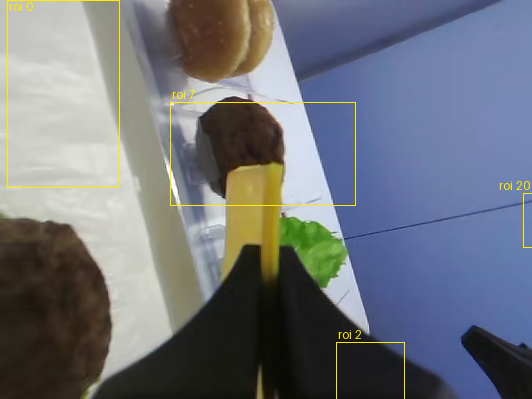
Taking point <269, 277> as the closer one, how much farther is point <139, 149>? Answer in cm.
19.7
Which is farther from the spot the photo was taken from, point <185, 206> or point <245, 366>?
point <185, 206>
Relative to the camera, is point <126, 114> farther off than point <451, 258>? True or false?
False.
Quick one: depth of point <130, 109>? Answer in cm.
29.9
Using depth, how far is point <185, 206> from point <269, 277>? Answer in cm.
24.8
